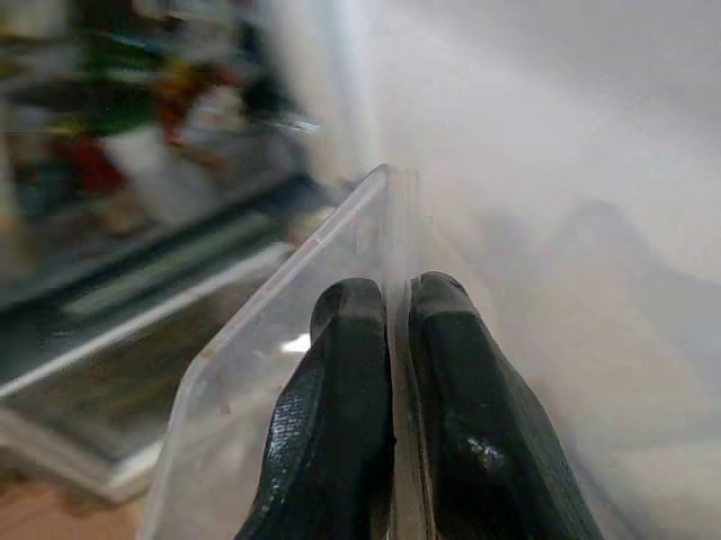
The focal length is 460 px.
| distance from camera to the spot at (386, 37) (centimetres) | 30.9 |
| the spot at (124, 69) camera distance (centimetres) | 54.6 |
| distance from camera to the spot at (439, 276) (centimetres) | 9.5 |
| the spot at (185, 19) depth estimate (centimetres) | 52.3 |
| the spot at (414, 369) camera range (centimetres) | 7.8 |
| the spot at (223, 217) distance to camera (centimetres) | 67.2 |
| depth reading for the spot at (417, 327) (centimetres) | 7.9 |
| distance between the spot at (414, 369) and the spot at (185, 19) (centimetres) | 57.5 |
